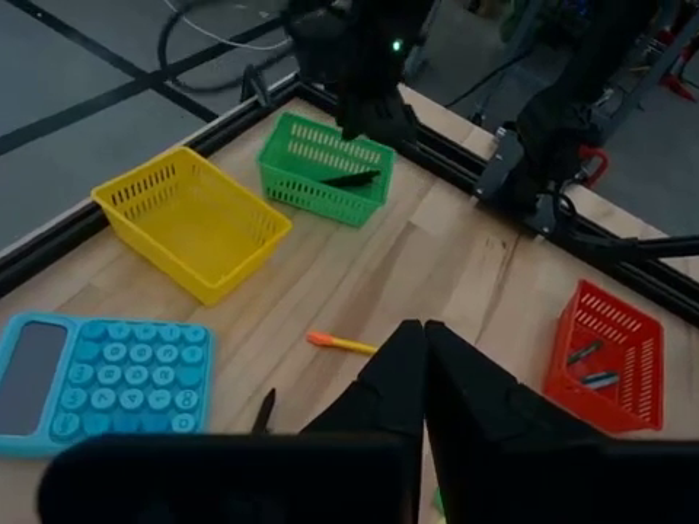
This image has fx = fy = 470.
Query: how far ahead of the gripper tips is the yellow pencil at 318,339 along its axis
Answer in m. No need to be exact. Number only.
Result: 0.31
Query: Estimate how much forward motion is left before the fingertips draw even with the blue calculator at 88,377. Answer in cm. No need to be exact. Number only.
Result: 21
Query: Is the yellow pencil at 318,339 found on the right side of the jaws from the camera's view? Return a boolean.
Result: False
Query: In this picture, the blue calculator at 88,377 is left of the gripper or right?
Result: left
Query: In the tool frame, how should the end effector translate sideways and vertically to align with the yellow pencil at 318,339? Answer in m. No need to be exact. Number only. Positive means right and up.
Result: (-0.08, -0.17)
